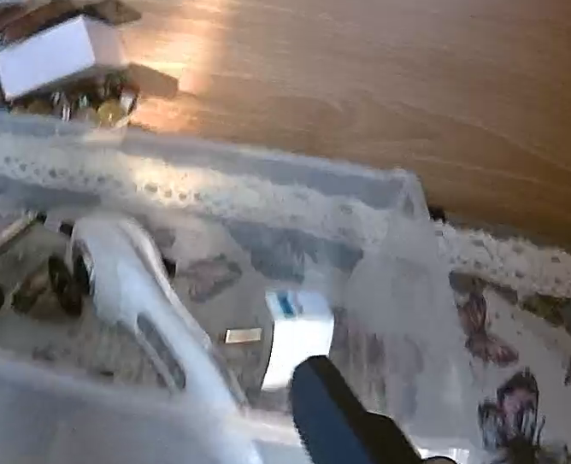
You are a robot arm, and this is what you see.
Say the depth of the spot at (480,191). 40.3 centimetres
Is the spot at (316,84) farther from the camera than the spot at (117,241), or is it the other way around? the spot at (316,84)
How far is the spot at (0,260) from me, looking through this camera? 25.5 centimetres
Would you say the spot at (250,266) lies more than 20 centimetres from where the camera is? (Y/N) Y
